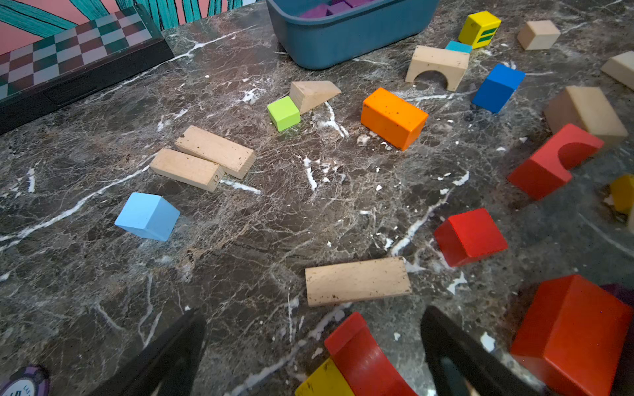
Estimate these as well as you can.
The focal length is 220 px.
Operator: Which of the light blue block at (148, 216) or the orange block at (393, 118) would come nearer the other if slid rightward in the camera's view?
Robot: the light blue block
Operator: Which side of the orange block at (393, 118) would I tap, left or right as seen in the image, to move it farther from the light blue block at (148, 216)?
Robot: left
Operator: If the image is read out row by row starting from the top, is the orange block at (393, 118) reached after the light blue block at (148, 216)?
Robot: no
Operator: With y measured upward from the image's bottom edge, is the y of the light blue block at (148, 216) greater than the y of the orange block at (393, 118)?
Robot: no
